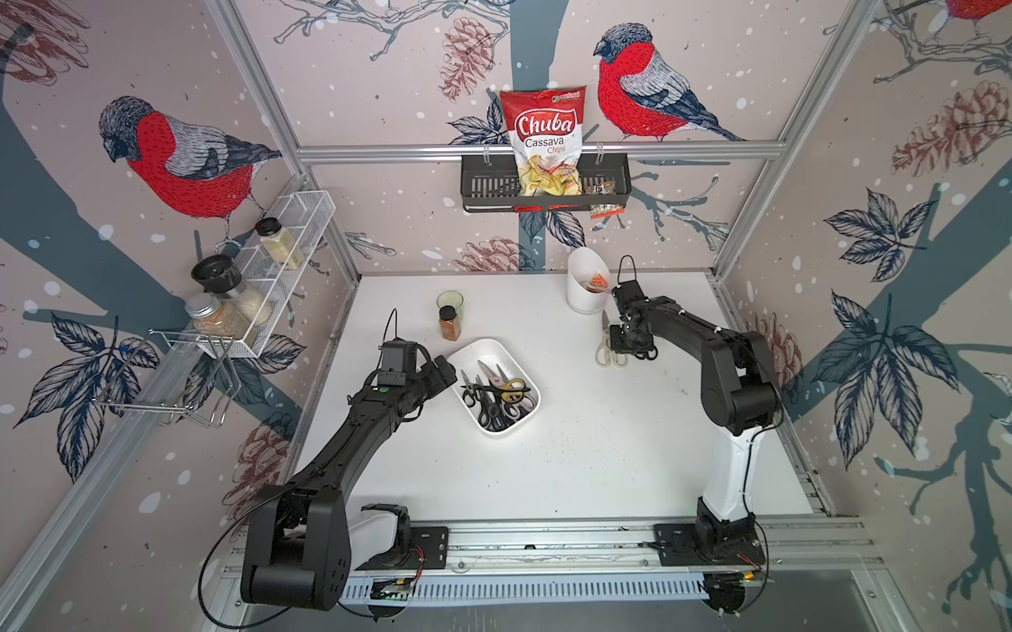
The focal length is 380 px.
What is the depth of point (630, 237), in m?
1.202
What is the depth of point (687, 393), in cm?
96.3
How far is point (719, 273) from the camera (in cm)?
124.9
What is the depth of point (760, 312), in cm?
107.6
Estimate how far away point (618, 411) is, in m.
0.928
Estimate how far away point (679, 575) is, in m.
0.721
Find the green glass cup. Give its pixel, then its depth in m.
(448, 298), 1.097 m
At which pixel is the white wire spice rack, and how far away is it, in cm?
(270, 270), 80.6 cm
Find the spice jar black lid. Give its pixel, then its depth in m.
(278, 240), 0.744 m
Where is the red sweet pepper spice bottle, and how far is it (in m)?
(450, 323), 1.014 m
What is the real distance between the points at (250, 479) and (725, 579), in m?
0.964
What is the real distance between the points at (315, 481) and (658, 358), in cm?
84.7
